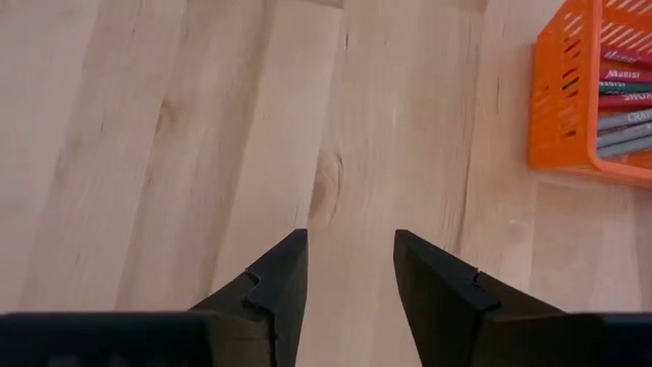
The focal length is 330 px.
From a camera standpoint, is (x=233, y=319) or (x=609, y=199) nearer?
(x=233, y=319)

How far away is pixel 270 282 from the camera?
70 millimetres

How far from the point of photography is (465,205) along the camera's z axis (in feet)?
0.651

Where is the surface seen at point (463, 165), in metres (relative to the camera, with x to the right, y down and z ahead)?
(0.084, -0.013, 0.201)

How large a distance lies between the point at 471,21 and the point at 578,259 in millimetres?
164

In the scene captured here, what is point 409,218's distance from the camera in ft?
0.634

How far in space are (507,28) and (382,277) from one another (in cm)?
18.1

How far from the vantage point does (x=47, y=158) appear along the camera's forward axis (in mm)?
173

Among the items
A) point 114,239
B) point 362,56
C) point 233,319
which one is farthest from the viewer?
point 362,56

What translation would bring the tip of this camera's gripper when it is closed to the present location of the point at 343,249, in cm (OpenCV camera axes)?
(0.1, 1.7, 7.7)

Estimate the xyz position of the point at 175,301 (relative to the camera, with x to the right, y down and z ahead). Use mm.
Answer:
(-77, 60, 172)

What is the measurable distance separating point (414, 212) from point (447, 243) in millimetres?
27

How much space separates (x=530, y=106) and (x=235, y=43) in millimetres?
187

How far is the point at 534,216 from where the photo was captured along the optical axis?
0.203 metres

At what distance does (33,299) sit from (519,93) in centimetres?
29.8

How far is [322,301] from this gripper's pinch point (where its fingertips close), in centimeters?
8.6

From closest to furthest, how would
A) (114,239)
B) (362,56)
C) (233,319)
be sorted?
(233,319) → (114,239) → (362,56)

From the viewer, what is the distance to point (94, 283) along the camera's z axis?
0.169 meters

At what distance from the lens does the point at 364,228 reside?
0.621ft

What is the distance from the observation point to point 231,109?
7.43 inches

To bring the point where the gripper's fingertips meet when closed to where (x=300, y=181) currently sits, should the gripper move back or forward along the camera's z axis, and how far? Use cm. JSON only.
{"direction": "forward", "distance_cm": 7.9}

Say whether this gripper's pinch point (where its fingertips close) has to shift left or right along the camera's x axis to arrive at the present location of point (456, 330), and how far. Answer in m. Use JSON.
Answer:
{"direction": "right", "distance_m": 0.017}

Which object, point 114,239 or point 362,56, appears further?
point 362,56

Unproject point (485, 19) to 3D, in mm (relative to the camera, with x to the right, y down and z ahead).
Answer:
(105, -109, 215)

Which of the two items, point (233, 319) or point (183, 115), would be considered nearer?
point (233, 319)

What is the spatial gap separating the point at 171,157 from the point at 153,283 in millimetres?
67

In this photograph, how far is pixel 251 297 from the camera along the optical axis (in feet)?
0.208
